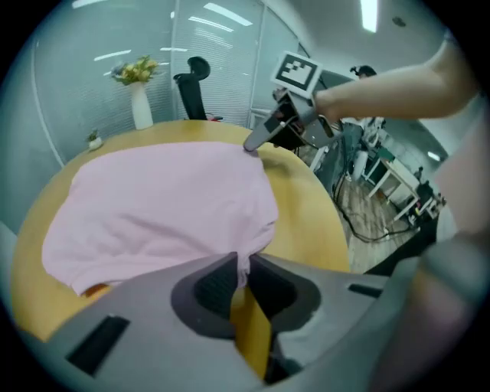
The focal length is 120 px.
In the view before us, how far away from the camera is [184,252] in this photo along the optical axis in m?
0.109

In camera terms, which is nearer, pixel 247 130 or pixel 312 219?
pixel 312 219

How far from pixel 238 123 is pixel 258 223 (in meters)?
1.675

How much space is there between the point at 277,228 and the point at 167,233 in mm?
132

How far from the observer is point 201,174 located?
15.6 cm

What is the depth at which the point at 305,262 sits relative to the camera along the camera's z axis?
0.110 metres

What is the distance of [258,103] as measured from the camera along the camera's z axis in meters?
1.473

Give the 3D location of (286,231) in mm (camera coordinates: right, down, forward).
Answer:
(56, 44, 138)

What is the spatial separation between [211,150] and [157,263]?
0.185 meters

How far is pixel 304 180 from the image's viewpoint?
225 millimetres

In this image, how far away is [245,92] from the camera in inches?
47.61

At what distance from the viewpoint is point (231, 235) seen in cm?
12.6

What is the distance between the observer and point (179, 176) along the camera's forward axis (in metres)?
0.149

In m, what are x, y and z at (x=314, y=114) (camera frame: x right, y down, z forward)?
(0.110, -0.126, 0.138)

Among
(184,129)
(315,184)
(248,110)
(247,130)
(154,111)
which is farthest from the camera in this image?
(248,110)

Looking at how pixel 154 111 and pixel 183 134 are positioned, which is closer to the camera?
pixel 183 134

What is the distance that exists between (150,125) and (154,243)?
63.7 centimetres
